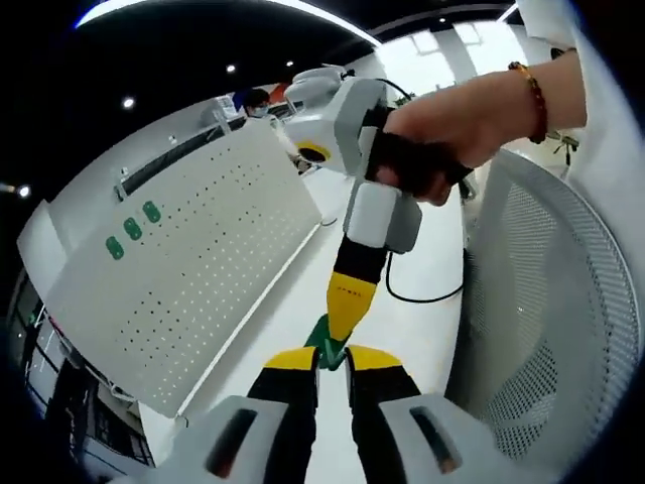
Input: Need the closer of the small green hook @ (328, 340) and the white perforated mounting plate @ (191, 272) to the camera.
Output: The small green hook.
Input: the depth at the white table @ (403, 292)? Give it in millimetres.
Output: 312mm.
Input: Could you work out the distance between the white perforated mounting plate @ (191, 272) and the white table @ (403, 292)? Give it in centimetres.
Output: 39cm.
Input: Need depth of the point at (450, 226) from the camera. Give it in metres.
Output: 0.37m.
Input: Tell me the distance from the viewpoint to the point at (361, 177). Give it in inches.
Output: 4in.
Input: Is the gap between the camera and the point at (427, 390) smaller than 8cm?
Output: No.
